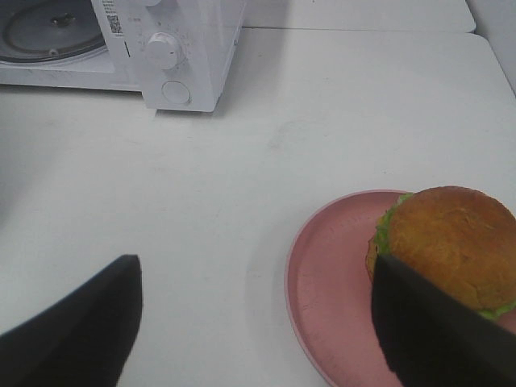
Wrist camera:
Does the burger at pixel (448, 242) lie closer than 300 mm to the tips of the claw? Yes.
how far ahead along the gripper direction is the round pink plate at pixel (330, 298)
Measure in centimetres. 20.2 cm or so.
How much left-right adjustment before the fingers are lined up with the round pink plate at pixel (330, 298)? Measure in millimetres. Best guess: 70 mm right.
